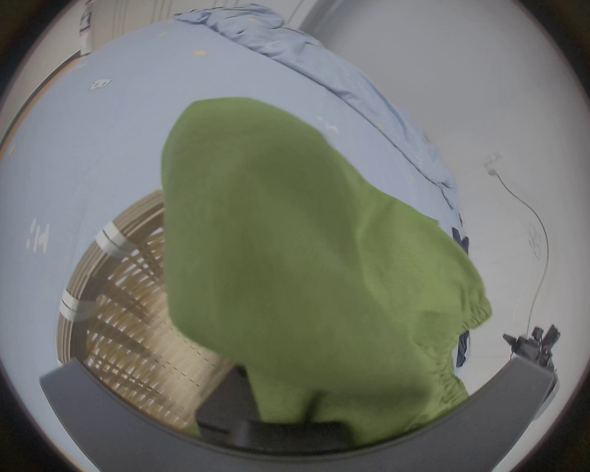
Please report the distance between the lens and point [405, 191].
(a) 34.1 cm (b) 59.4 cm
(a)

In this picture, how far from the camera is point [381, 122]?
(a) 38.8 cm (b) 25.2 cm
(a)

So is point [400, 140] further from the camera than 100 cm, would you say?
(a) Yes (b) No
(b)

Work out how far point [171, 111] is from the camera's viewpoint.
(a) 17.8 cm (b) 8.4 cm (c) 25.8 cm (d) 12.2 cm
(d)

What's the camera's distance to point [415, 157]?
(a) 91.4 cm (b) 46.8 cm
(b)

